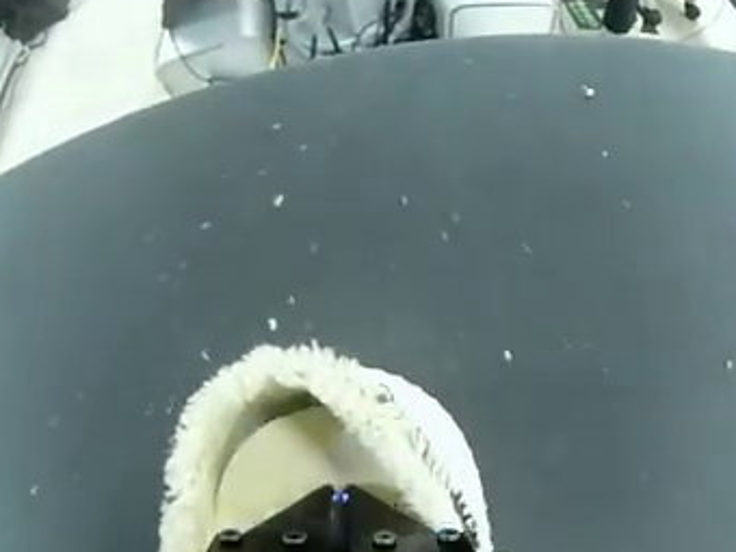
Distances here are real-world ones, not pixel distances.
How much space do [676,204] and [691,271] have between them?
2.5cm

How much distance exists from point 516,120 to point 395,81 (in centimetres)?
4.7

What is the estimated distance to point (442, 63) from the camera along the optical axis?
164mm

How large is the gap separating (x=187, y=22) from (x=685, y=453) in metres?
0.98

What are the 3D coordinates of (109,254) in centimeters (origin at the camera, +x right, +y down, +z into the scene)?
(-10.1, -1.1, 16.0)

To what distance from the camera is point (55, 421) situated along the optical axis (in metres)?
0.14

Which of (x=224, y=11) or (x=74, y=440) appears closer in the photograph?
(x=74, y=440)

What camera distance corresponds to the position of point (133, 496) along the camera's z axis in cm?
13.3

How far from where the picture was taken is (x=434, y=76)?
163 millimetres

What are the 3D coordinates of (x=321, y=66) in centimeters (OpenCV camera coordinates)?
(-1.7, -8.5, 17.1)

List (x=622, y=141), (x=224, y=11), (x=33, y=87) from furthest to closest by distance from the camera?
(x=33, y=87) → (x=224, y=11) → (x=622, y=141)

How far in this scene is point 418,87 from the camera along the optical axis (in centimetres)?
16.2

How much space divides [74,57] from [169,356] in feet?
5.66

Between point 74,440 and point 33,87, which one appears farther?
point 33,87

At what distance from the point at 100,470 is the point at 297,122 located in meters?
0.15

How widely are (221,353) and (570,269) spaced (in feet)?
0.38

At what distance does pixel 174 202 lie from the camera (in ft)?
0.53

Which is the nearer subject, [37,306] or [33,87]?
[37,306]

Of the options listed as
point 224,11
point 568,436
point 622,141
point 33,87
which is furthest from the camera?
point 33,87

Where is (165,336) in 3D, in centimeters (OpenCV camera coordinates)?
(-7.0, 2.0, 14.7)

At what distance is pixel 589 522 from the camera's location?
4.53 inches

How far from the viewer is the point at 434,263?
143 millimetres

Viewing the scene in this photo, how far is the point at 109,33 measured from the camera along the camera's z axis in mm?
1284
